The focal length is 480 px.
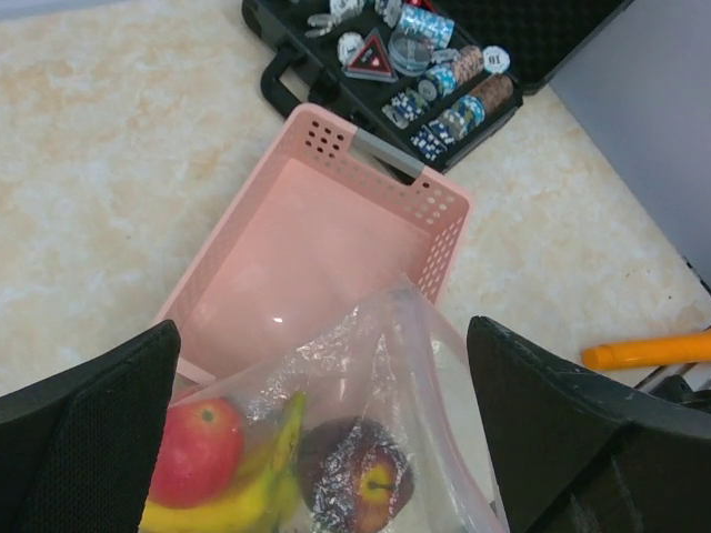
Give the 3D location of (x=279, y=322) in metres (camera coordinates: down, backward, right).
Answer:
(0.056, -0.480, -0.077)

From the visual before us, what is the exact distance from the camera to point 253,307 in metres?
0.478

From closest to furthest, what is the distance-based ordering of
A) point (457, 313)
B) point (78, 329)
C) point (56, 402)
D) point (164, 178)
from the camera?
point (56, 402)
point (78, 329)
point (164, 178)
point (457, 313)

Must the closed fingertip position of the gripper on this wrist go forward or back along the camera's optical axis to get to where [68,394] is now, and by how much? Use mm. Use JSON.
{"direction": "back", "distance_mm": 69}

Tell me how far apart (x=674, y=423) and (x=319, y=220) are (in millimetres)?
477

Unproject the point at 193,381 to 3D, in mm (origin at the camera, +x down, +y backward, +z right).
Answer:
(96, -393, -136)

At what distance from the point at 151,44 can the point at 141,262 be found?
284mm

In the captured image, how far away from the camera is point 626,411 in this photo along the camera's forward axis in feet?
0.283

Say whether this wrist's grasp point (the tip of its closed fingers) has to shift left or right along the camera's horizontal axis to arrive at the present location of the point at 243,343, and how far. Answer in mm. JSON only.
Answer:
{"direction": "left", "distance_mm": 100}

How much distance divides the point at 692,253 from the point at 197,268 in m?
0.715

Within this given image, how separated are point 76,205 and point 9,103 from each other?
0.141 m

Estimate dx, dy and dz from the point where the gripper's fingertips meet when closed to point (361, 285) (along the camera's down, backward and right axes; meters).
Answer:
(0.002, -0.375, 0.015)

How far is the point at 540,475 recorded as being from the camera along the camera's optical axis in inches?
3.88

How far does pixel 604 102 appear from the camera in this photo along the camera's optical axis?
2.460 ft

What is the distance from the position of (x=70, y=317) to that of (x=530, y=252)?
1.706 ft

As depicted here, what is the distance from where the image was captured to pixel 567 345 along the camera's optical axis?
0.576m

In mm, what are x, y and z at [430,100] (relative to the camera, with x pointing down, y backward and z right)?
(-206, -601, 92)

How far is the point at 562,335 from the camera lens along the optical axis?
0.580 m

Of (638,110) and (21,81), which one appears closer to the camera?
(21,81)

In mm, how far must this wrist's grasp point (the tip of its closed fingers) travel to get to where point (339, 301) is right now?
360

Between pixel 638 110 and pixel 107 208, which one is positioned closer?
pixel 107 208

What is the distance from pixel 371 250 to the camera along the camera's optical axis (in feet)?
1.786

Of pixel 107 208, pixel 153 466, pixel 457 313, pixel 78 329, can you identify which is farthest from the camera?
pixel 457 313

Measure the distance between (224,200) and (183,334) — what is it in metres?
0.153

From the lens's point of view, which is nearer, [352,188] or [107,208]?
[107,208]

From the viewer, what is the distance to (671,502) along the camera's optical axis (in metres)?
0.063

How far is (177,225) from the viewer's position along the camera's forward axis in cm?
48.5
